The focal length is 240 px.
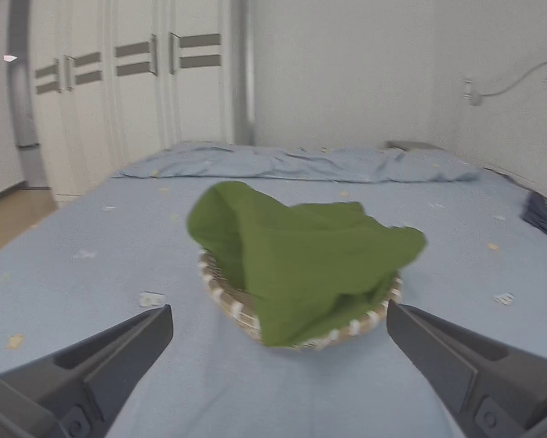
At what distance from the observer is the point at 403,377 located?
231 mm

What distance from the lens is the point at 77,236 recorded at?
48.4cm

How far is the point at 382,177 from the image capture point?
85.2cm

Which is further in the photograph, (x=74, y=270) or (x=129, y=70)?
(x=129, y=70)

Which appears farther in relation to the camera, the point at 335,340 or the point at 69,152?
the point at 69,152

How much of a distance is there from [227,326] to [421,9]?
8.032ft

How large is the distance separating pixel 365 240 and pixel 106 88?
1.71 m

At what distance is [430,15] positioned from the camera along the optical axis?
127.9 centimetres

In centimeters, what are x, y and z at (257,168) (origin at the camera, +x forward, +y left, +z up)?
(88.3, 6.0, 19.0)

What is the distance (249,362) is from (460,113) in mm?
1862

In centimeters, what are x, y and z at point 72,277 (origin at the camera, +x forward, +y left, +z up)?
(36.0, 37.6, -12.0)

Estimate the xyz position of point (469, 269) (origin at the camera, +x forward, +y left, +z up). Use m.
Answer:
(0.386, -0.392, -0.113)

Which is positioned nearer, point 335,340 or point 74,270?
point 335,340

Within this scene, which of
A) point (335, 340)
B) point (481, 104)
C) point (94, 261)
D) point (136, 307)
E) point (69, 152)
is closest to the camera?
point (335, 340)

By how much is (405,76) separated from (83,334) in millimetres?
2291

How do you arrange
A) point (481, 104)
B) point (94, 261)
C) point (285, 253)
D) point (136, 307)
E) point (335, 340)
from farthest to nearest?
point (481, 104) → point (94, 261) → point (136, 307) → point (335, 340) → point (285, 253)

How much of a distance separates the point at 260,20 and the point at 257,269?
1.95m

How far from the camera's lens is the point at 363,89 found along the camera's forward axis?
1.62 metres

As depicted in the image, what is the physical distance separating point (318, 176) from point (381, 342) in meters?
0.67

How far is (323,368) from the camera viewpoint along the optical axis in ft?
0.83

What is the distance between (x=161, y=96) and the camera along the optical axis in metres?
1.21

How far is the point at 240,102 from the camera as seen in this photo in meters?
1.54

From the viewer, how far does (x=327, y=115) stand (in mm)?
1735
